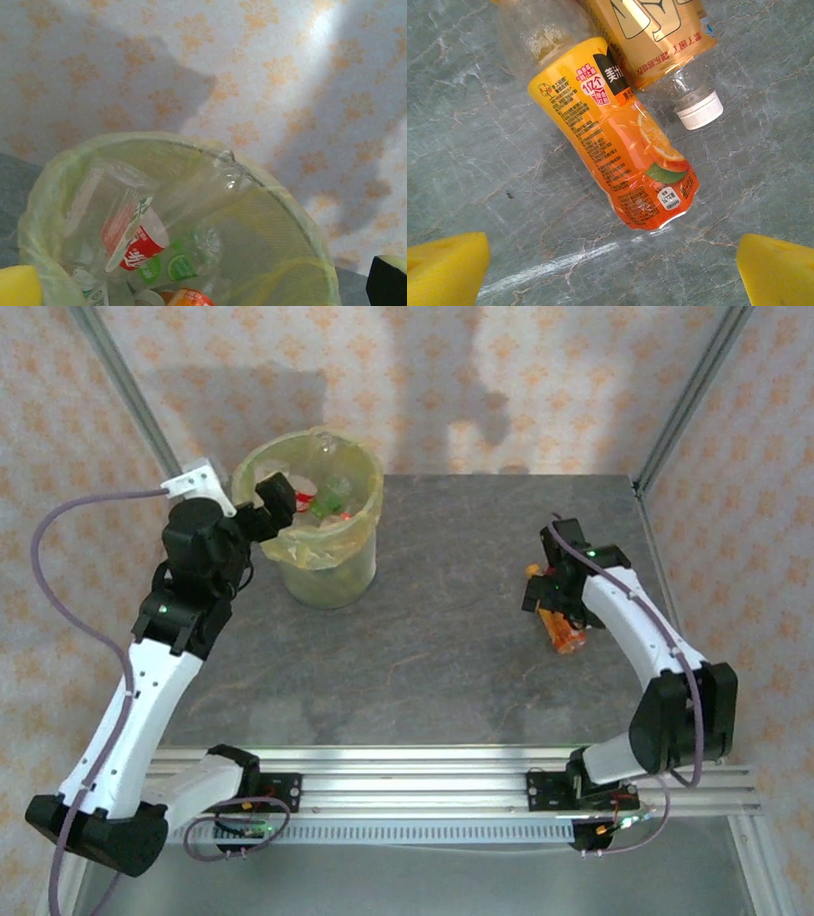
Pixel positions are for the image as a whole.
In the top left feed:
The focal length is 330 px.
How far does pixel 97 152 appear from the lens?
0.304 m

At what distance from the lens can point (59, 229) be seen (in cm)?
23.9

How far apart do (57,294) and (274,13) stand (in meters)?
0.427

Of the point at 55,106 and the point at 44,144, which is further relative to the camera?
the point at 44,144

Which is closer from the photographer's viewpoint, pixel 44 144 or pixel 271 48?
pixel 271 48

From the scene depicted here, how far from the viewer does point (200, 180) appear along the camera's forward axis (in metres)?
0.386

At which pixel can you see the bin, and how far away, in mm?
[271,260], 369 mm

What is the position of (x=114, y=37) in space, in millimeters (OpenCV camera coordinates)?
(-131, -170, 488)

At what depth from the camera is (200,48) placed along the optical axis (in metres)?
0.493

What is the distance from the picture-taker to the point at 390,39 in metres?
0.475

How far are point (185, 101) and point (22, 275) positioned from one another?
471 mm

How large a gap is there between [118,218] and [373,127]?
460 mm

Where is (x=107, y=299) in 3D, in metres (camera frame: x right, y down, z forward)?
(-0.099, 0.152, 0.345)

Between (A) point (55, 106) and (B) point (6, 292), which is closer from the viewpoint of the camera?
(B) point (6, 292)

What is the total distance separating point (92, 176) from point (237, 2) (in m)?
0.314

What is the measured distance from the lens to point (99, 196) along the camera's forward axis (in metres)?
0.286

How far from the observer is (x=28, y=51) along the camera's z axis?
0.503 meters

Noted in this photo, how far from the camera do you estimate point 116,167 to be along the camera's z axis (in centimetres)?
31.8
